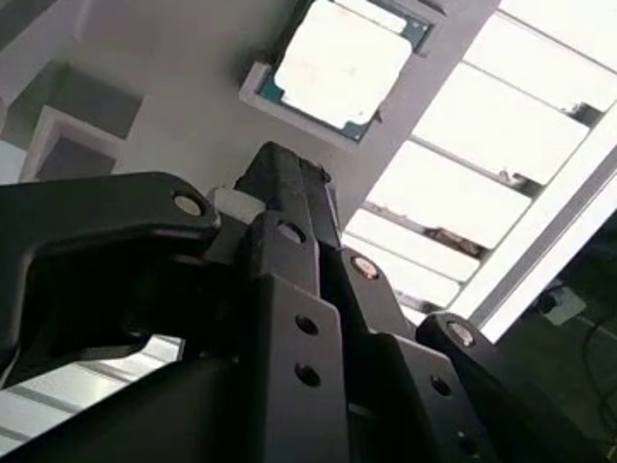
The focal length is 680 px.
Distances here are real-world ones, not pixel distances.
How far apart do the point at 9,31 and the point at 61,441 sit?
142mm

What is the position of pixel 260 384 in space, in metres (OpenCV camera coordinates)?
(-0.006, 0.017, 0.077)

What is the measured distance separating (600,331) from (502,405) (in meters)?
1.48

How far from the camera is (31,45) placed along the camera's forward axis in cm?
19.4

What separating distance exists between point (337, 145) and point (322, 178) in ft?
0.41

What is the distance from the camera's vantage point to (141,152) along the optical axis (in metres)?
0.29

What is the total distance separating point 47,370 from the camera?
98mm

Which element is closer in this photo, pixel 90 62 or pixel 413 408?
pixel 413 408

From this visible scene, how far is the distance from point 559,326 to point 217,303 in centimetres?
145.4

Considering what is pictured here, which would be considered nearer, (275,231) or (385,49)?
(275,231)

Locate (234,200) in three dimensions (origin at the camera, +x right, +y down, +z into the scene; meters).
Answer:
(-0.015, -0.006, 0.135)

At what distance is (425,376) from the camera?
0.10m

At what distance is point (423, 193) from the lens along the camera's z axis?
1.048 feet

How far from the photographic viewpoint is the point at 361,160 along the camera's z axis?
0.993ft

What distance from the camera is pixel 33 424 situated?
0.39 m

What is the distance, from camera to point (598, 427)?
162.5cm

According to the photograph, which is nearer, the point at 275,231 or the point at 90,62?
the point at 275,231
